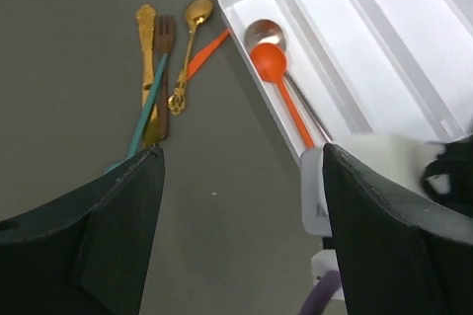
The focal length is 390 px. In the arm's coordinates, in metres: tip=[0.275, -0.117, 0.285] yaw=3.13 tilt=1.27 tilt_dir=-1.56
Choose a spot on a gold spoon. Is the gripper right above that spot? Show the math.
Gold spoon: at (197, 12)
Where the gripper would land: (262, 224)
Error right in the image ~ -0.075 m
Error up in the image ~ 0.252 m
Image right, in the arm's axes = (cos(yaw), sin(yaw)) = (cos(3.13), sin(3.13)) = (-1.000, 0.012)
Image up, in the arm's axes = (-sin(yaw), cos(yaw)) = (-0.012, -1.000)
Move = error right * image right + error up * image up = -0.075 * (-1.000, 0.012) + 0.252 * (-0.012, -1.000) = (0.072, -0.253) m
Target = tip + move = (0.275, -0.117) + (0.072, -0.253) = (0.347, -0.370) m
Distance to move = sqrt(0.072**2 + (-0.253)**2) = 0.263 m
Lined up (within 0.02 m)? 0.263 >= 0.02, so no
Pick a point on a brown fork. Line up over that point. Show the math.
Brown fork: at (165, 25)
Where the gripper would land: (262, 224)
Error right in the image ~ -0.115 m
Error up in the image ~ 0.237 m
Image right, in the arm's axes = (cos(yaw), sin(yaw)) = (cos(3.13), sin(3.13)) = (-1.000, 0.012)
Image up, in the arm's axes = (-sin(yaw), cos(yaw)) = (-0.012, -1.000)
Move = error right * image right + error up * image up = -0.115 * (-1.000, 0.012) + 0.237 * (-0.012, -1.000) = (0.112, -0.238) m
Target = tip + move = (0.275, -0.117) + (0.112, -0.238) = (0.387, -0.355) m
Distance to move = sqrt(0.112**2 + (-0.238)**2) = 0.263 m
Already lined up (within 0.02 m)? 0.263 >= 0.02, so no
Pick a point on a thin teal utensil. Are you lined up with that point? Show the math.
Thin teal utensil: at (147, 109)
Where the gripper would land: (262, 224)
Error right in the image ~ -0.127 m
Error up in the image ~ 0.125 m
Image right, in the arm's axes = (cos(yaw), sin(yaw)) = (cos(3.13), sin(3.13)) = (-1.000, 0.012)
Image up, in the arm's axes = (-sin(yaw), cos(yaw)) = (-0.012, -1.000)
Move = error right * image right + error up * image up = -0.127 * (-1.000, 0.012) + 0.125 * (-0.012, -1.000) = (0.126, -0.127) m
Target = tip + move = (0.275, -0.117) + (0.126, -0.127) = (0.401, -0.244) m
Distance to move = sqrt(0.126**2 + (-0.127)**2) = 0.179 m
Lined up (within 0.02 m)? 0.179 >= 0.02, so no
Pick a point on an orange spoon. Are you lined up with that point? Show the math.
Orange spoon: at (268, 56)
Where the gripper would land: (262, 224)
Error right in the image ~ 0.011 m
Error up in the image ~ 0.175 m
Image right, in the arm's axes = (cos(yaw), sin(yaw)) = (cos(3.13), sin(3.13)) = (-1.000, 0.012)
Image up, in the arm's axes = (-sin(yaw), cos(yaw)) = (-0.012, -1.000)
Move = error right * image right + error up * image up = 0.011 * (-1.000, 0.012) + 0.175 * (-0.012, -1.000) = (-0.013, -0.175) m
Target = tip + move = (0.275, -0.117) + (-0.013, -0.175) = (0.262, -0.292) m
Distance to move = sqrt((-0.013)**2 + (-0.175)**2) = 0.175 m
Lined up (within 0.02 m)? 0.175 >= 0.02, so no
